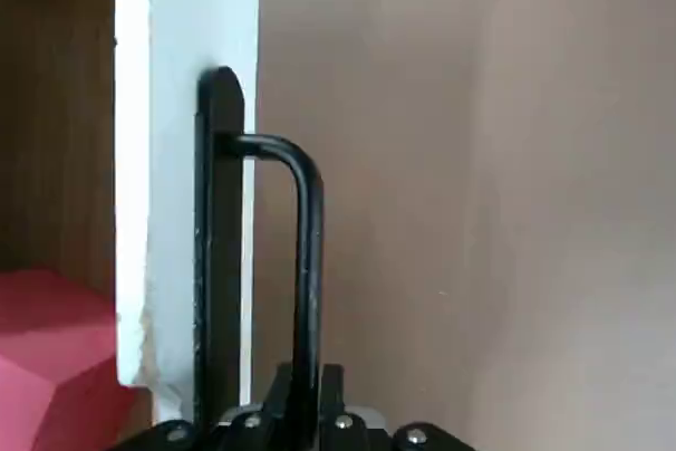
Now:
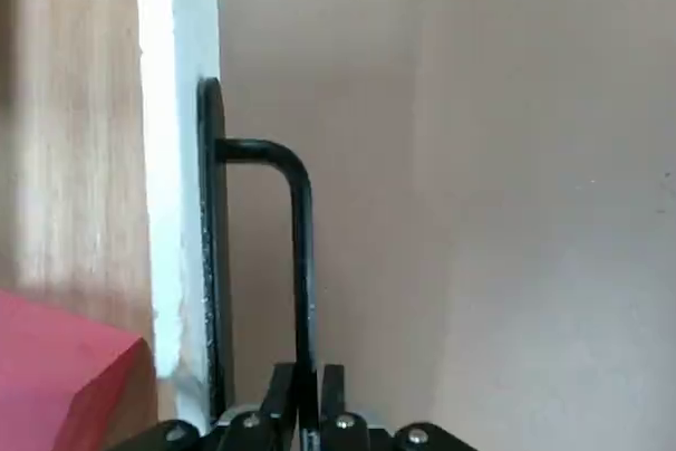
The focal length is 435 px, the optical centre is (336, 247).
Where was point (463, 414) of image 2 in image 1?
[608, 425]
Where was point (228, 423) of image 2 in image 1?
on the gripper
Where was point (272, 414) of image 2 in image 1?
on the gripper
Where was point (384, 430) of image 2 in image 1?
on the gripper
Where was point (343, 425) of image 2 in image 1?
on the gripper
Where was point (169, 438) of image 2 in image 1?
on the gripper
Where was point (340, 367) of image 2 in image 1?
on the gripper
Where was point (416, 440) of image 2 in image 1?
on the gripper
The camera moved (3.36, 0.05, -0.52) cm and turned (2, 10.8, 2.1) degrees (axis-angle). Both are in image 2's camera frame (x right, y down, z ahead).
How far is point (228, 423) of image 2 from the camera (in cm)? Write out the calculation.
Same point in image 1: it moves with the camera, so can't triangulate
Depth by eye ≈ 10.9 cm
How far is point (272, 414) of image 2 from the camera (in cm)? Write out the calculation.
Same point in image 1: it moves with the camera, so can't triangulate
Depth by eye ≈ 11.7 cm
